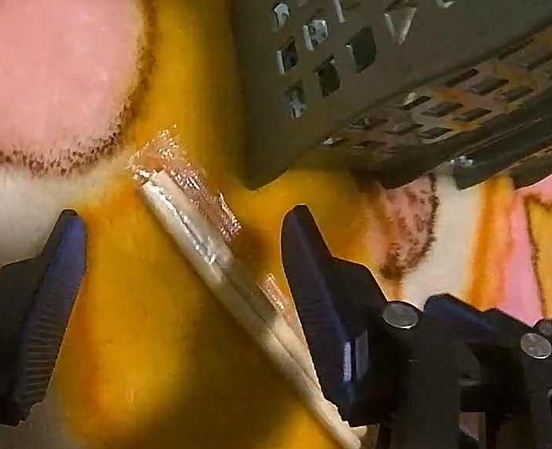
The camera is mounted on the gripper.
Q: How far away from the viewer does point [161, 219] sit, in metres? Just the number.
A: 0.123
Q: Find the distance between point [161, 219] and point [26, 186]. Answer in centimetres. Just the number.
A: 3.6
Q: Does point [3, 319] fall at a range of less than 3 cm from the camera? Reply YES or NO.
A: NO
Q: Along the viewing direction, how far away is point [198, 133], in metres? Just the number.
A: 0.135
